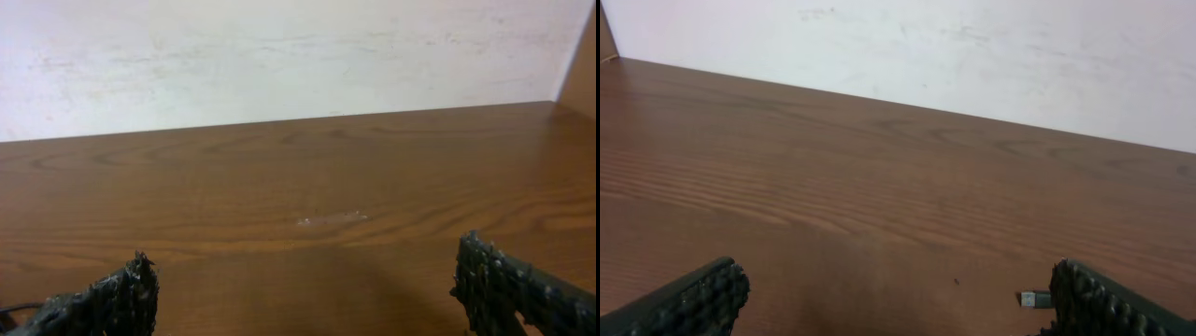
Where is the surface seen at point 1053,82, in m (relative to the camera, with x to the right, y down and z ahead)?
(0.279, -0.154, 0.559)

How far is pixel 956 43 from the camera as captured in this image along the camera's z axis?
1.751 ft

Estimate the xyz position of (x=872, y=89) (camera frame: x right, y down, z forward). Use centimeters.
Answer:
(-4.8, -14.6, 58.9)

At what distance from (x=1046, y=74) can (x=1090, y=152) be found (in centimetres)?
15.9

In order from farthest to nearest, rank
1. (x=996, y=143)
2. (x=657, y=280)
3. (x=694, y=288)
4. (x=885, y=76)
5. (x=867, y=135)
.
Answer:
(x=885, y=76) > (x=996, y=143) > (x=867, y=135) > (x=657, y=280) > (x=694, y=288)

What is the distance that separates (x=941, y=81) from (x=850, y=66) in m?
0.167

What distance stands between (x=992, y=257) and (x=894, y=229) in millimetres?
103

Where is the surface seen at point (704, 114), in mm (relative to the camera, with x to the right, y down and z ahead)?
(-285, -78, 461)

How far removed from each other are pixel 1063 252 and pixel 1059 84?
348 mm

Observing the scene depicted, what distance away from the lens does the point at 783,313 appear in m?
0.239

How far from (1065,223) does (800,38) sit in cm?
50.2

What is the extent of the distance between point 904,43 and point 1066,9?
0.863 feet

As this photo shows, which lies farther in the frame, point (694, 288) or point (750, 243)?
point (750, 243)

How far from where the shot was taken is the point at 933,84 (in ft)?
1.886

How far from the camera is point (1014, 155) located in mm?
498

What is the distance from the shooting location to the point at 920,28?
0.525 meters

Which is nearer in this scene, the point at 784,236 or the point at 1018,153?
the point at 784,236

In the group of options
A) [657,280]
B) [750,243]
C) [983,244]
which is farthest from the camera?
[983,244]

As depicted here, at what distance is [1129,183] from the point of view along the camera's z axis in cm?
48.3

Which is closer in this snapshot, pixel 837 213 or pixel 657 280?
pixel 657 280

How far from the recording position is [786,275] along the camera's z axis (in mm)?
266

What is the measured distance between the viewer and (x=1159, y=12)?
1.612 ft

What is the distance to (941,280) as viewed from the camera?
0.285 meters
